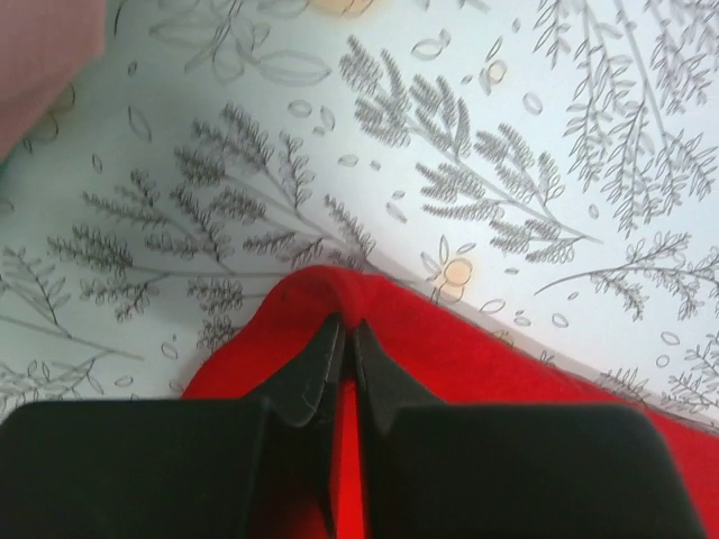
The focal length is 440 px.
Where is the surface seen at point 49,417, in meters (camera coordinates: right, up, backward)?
(-0.023, -0.011, -0.033)

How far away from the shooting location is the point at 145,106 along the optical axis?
12.6 centimetres

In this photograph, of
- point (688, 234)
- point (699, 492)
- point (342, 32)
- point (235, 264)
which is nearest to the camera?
point (342, 32)

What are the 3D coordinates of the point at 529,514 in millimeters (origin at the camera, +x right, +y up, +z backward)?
(12, -16, -29)

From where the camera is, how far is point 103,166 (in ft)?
0.428

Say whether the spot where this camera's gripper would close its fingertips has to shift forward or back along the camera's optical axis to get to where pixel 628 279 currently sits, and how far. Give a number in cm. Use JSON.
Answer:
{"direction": "forward", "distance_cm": 2.3}

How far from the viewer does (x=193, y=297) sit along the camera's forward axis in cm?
14.9

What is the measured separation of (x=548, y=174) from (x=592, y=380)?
3.76 inches

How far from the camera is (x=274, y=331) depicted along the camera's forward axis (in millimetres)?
156

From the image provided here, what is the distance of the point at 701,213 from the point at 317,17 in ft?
0.518

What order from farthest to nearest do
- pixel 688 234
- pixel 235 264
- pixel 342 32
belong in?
pixel 688 234, pixel 235 264, pixel 342 32

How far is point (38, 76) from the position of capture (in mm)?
117

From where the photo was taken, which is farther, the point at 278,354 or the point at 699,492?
the point at 699,492

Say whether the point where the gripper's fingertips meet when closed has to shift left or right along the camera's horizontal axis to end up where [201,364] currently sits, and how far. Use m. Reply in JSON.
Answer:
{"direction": "left", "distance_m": 0.053}

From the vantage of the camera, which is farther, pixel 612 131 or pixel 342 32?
pixel 612 131

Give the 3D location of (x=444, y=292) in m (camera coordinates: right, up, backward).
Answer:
(0.034, -0.007, -0.163)

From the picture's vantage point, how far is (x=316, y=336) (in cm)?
12.2

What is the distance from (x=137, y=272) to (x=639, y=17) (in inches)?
7.08

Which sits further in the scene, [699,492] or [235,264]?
[699,492]

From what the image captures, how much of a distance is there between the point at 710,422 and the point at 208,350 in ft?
0.768

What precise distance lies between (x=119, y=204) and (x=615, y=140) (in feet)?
0.543

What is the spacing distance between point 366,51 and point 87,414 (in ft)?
0.412

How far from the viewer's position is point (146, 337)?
152 mm

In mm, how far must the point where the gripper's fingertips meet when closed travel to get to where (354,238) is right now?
30

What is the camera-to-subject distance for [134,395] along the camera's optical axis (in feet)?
0.525

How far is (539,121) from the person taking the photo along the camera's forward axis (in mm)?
145

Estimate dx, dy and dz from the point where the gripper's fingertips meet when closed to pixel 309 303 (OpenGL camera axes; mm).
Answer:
(-13, 8, -4)
